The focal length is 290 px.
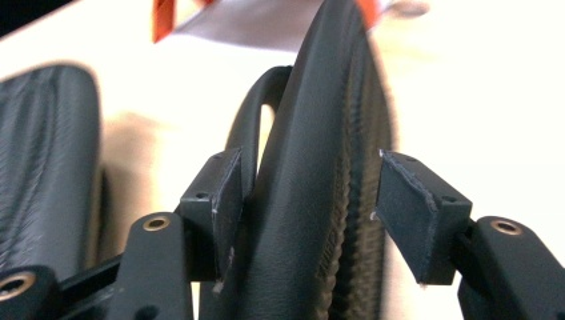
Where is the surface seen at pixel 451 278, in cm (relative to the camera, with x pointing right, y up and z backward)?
(4.3, -3.0, -7.4)

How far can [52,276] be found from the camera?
0.176 ft

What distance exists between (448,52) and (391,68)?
68mm

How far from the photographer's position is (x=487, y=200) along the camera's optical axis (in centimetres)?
19.6

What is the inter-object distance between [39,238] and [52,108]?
3.29 inches

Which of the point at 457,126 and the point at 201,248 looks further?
the point at 457,126

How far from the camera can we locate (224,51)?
328mm

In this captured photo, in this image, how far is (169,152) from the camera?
9.76 inches

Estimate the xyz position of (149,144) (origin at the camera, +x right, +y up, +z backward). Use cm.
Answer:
(-11.7, 1.3, -25.6)

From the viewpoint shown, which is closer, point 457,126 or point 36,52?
point 457,126

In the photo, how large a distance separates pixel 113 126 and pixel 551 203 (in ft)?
1.169

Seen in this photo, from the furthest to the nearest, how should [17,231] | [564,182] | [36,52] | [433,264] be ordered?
[36,52] → [564,182] → [17,231] → [433,264]

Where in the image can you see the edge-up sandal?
[320, 200]

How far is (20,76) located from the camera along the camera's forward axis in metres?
0.192

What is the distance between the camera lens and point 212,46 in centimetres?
33.8

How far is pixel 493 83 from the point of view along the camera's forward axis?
0.269 meters

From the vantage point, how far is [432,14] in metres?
0.356

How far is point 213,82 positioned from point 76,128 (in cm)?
15.1
